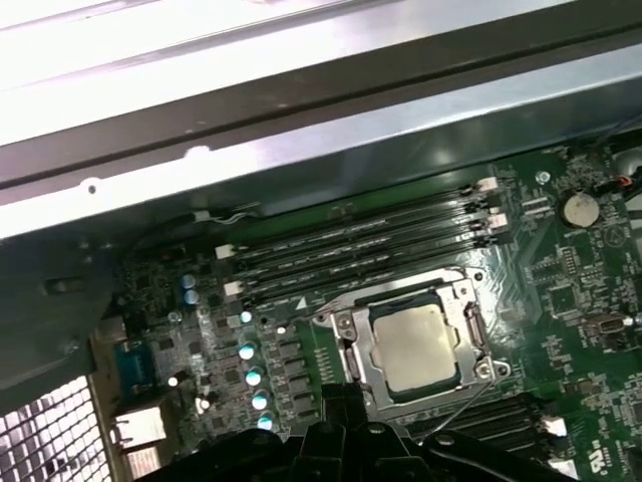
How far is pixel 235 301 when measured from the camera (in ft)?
0.697

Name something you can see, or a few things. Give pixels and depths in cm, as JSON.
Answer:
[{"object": "cpu", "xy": [416, 346], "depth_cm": 22.1}]

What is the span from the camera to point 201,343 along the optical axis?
229mm

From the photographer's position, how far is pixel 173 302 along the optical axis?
9.06 inches

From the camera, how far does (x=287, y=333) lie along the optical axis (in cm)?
22.3

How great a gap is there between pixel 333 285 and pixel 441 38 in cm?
16.3

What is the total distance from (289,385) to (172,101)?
7.07 inches

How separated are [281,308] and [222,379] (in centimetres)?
5.3

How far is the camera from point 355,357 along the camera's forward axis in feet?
0.732

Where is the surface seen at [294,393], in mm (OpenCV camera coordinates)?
(-14, 83, 224)

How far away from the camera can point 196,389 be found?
22.9 cm

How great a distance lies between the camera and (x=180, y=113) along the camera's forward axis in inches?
3.17

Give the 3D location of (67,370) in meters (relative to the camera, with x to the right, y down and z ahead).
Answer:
(-0.115, 0.057, 0.180)

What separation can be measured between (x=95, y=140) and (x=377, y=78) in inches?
2.32

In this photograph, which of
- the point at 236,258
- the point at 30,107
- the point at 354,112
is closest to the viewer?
the point at 354,112

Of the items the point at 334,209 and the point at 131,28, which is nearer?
the point at 334,209

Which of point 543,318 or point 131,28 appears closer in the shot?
point 543,318

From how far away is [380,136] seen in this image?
0.082 metres
